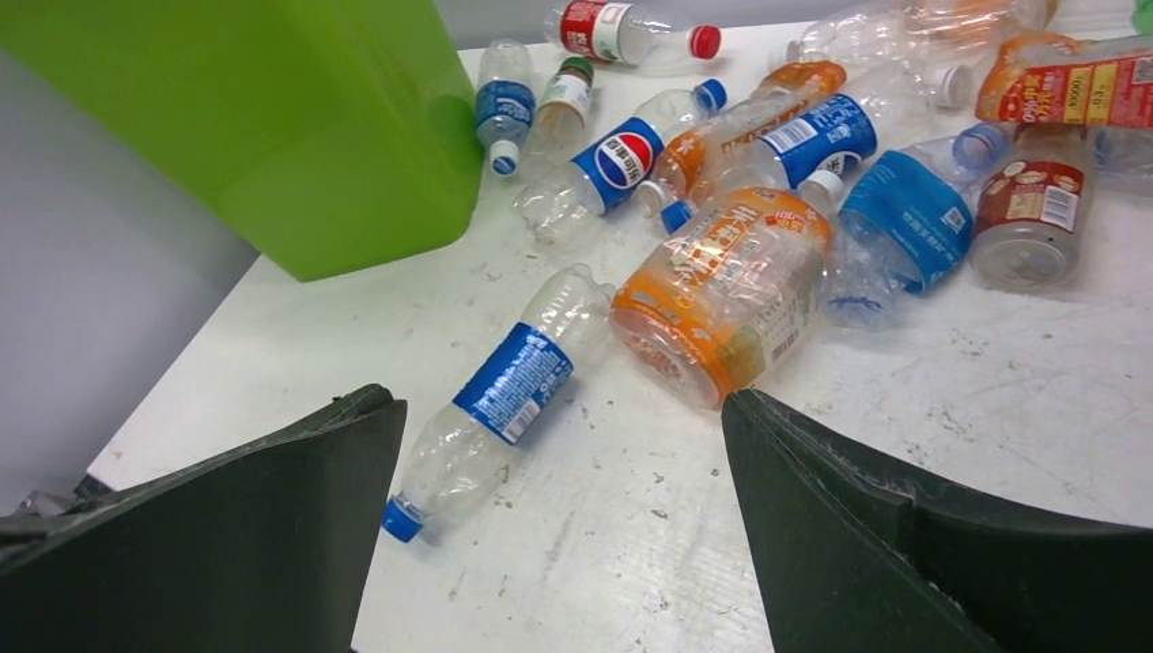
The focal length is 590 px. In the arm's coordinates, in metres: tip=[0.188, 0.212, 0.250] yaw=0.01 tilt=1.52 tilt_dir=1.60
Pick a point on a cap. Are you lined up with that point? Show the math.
Cap: pixel (397, 523)
Spot straight below the gripper: (720, 601)
Offset right in the image ≈ -0.201 m
Offset up in the image ≈ 0.056 m
Image right, in the arm's axes = (cos(yaw), sin(yaw)) = (cos(0.01), sin(0.01)) = (1.000, 0.010)
Image up, in the arm's axes = (-sin(yaw), cos(yaw)) = (-0.010, 1.000)
Move = offset right · image right + offset up · image up = -0.201 · (1.000, 0.010) + 0.056 · (-0.010, 1.000) = (-0.202, 0.054) m
Goal = tip + move = (0.188, 0.212) + (-0.202, 0.054) = (-0.014, 0.266) m
Distance to move = √((-0.202)² + 0.054²) = 0.209 m
Lined up (within 0.02 m)? 0.209 ≥ 0.02, so no
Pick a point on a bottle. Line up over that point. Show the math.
Bottle: pixel (462, 452)
Spot straight below the gripper: (720, 601)
Offset right in the image ≈ -0.158 m
Offset up in the image ≈ 0.102 m
Image right, in the arm's axes = (cos(yaw), sin(yaw)) = (cos(0.01), sin(0.01)) = (1.000, 0.010)
Image up, in the arm's axes = (-sin(yaw), cos(yaw)) = (-0.010, 1.000)
Move = offset right · image right + offset up · image up = -0.158 · (1.000, 0.010) + 0.102 · (-0.010, 1.000) = (-0.159, 0.100) m
Goal = tip + move = (0.188, 0.212) + (-0.159, 0.100) = (0.029, 0.312) m
Distance to move = √((-0.159)² + 0.100²) = 0.188 m
Lined up before moving (within 0.02 m)? 0.188 ≥ 0.02, so no
